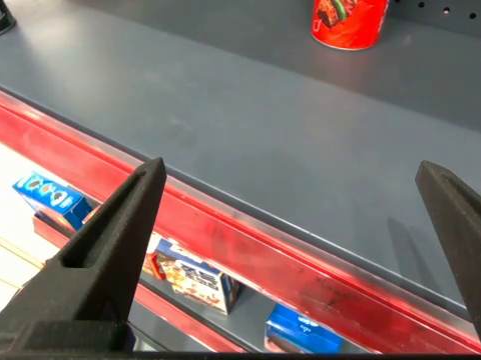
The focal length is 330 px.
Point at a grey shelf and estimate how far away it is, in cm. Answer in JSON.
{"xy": [372, 119], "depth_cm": 22.4}
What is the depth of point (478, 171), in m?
0.20
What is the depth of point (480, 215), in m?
0.10
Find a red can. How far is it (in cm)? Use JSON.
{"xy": [349, 23], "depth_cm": 27.6}
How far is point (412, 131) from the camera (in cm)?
21.7
